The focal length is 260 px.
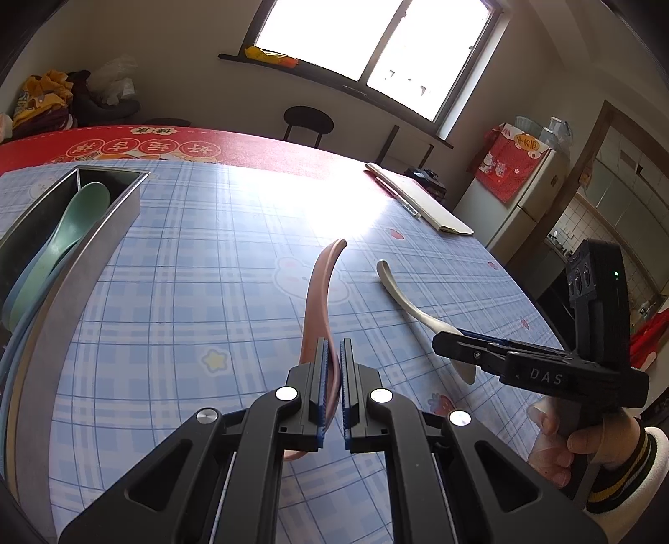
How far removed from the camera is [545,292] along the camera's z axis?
2.461 metres

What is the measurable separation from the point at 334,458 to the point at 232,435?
0.077 m

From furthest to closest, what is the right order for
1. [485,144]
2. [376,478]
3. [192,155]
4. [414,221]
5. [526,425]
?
[485,144], [414,221], [192,155], [526,425], [376,478]

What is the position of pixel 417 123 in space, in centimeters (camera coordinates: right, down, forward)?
(53.7, -97.6, 134.5)

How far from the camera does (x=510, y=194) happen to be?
135.5cm

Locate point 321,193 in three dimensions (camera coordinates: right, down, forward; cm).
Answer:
(-1.6, -12.4, 36.2)

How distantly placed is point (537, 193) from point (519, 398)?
1.736 m

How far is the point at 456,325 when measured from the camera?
254 millimetres

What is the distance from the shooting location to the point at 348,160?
576mm

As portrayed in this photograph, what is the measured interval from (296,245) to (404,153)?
4.972ft

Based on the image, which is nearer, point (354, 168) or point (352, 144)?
point (354, 168)

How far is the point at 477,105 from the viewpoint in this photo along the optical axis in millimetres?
1294

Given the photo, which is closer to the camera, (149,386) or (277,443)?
(277,443)

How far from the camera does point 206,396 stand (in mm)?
115

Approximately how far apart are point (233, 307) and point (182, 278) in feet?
0.148

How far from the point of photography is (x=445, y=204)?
6.207 feet

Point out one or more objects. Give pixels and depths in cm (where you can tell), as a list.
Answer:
- pink spoon (318, 293): 14.4 cm
- pen (397, 195): 48.7 cm
- black stool (309, 121): 104.8 cm
- green spoon (69, 234)
- folded beige cloth (422, 199)
- steel tray (90, 268)

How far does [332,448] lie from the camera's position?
0.393 ft
